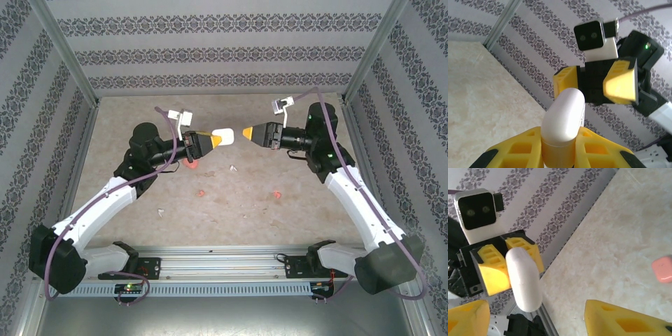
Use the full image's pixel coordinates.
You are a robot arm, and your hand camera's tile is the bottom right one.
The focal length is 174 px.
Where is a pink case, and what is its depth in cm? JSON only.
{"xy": [664, 269], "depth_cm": 37.7}
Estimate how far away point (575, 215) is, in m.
0.843
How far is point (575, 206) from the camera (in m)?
0.831
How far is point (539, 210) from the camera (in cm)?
78.9
